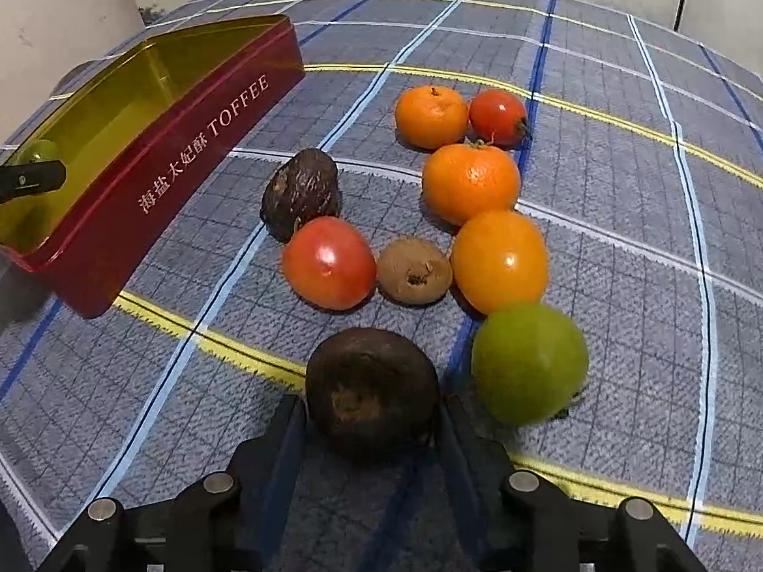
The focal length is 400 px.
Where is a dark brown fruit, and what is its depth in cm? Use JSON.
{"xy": [300, 194], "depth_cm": 15.4}
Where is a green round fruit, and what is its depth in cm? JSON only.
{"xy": [528, 349], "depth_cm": 10.2}
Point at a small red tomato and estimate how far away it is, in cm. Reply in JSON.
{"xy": [329, 264], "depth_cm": 13.5}
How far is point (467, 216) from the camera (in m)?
0.15
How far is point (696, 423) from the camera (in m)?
0.11
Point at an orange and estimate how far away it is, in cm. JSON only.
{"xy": [499, 255], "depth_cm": 12.4}
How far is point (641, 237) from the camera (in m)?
0.16
